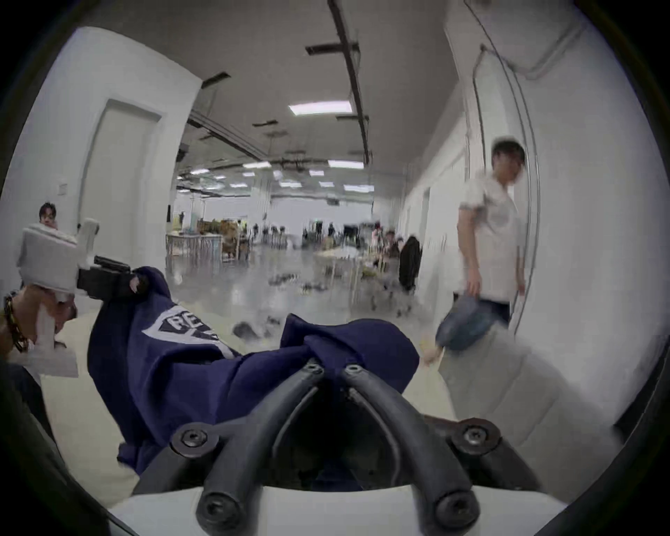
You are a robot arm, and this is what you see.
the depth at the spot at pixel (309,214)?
6.40 metres.

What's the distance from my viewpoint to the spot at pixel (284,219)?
6.57 metres.

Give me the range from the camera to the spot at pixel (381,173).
5.85 metres.

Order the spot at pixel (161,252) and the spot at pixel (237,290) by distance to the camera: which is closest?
The spot at pixel (161,252).

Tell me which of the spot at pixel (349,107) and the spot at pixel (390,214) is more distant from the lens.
The spot at pixel (390,214).

